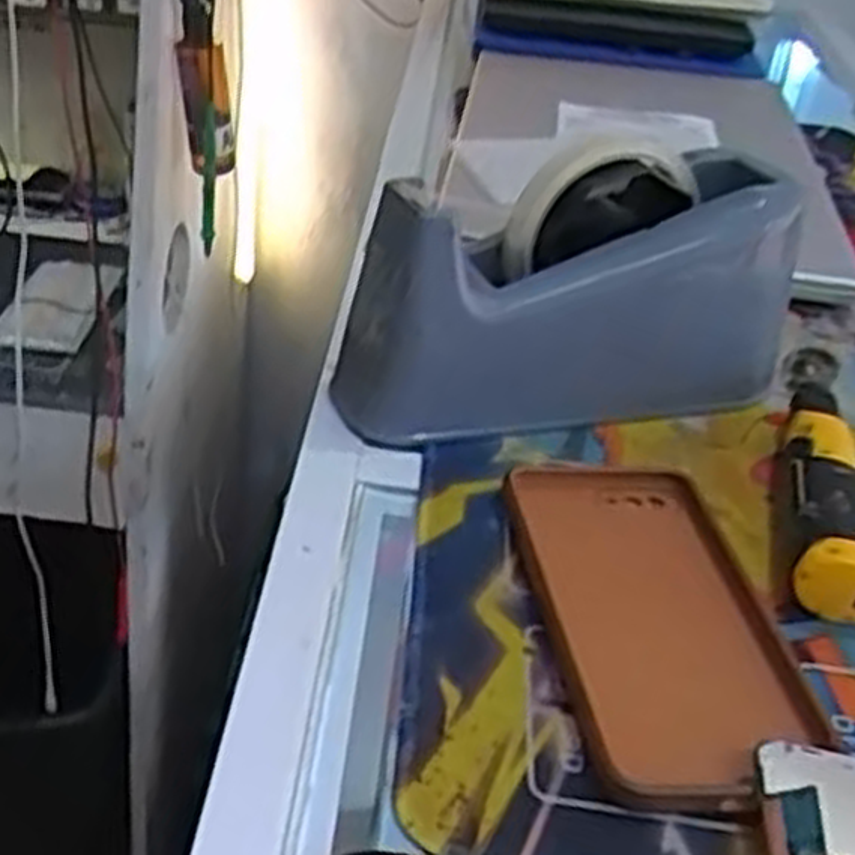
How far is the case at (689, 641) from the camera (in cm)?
41.3
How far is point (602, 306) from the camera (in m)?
0.480
